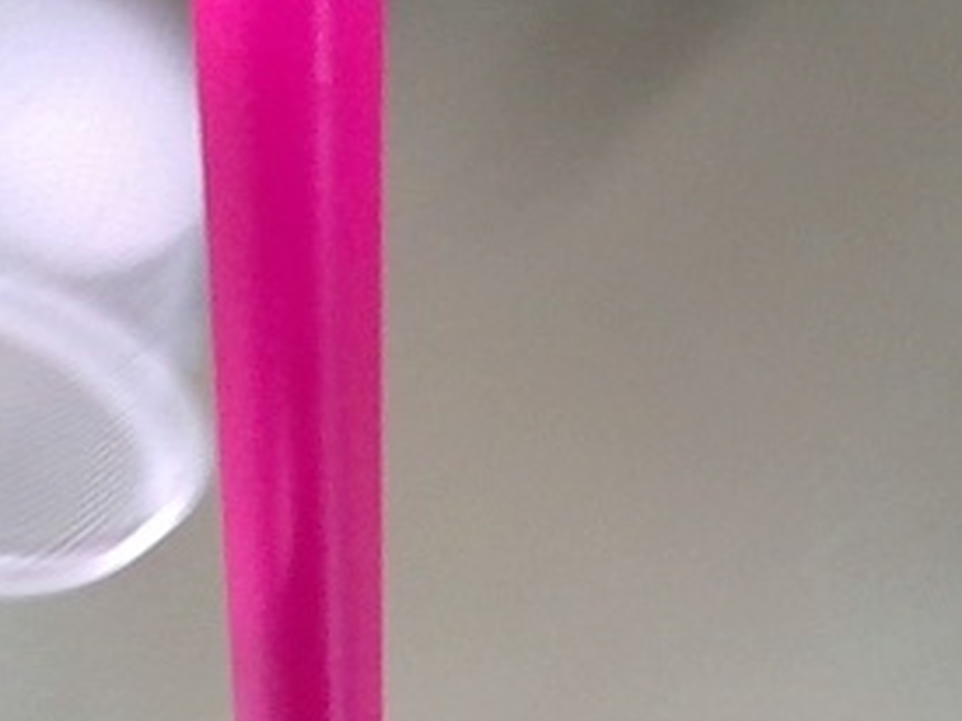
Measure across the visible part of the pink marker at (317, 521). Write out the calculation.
Actual span: about 1.4 cm
Edge pixels: (225, 521), (379, 521)
Span in pixels = 379 - 225 = 154 px
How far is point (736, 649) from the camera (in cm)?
47.6
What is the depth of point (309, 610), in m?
0.13
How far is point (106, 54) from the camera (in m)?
0.26
